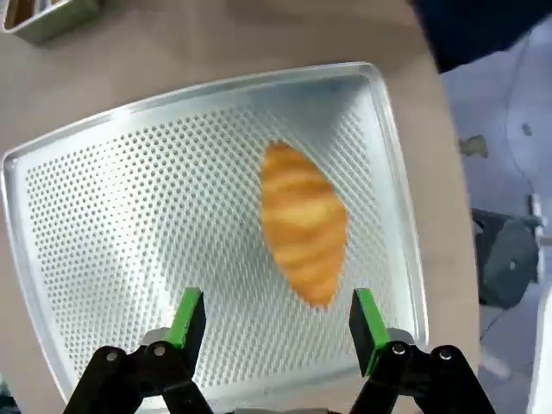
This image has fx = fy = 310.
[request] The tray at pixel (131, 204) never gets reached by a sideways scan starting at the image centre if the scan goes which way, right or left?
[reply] right
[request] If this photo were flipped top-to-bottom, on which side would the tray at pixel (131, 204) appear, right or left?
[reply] left
